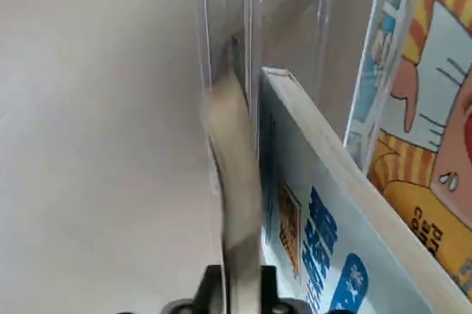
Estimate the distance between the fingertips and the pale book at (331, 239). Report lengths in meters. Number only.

0.044

